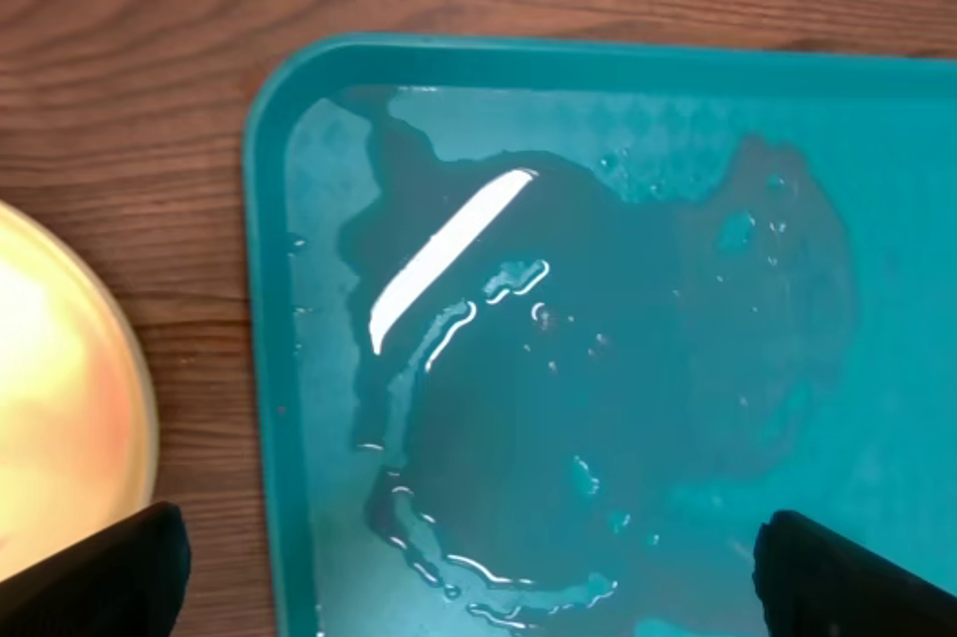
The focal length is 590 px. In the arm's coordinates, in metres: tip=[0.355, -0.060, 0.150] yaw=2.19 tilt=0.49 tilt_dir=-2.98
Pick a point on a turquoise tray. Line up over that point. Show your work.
Turquoise tray: pixel (687, 236)
Spot straight below the gripper: (386, 401)
Offset right in the image ≈ 0.137 m
Offset up in the image ≈ 0.074 m
Image right, in the arm's axes = (cos(yaw), sin(yaw)) = (cos(2.19), sin(2.19)) = (-0.580, 0.814)
Image up, in the arm's axes = (-sin(yaw), cos(yaw)) = (-0.814, -0.580)
Move = offset right × image right + offset up × image up = 0.137 × (-0.580, 0.814) + 0.074 × (-0.814, -0.580) = (-0.140, 0.069) m
Target = tip + move = (0.355, -0.060) + (-0.140, 0.069) = (0.215, 0.009) m
Length of the move = √((-0.140)² + 0.069²) = 0.156 m
Lined up already (within 0.02 m)? 0.156 ≥ 0.02, so no
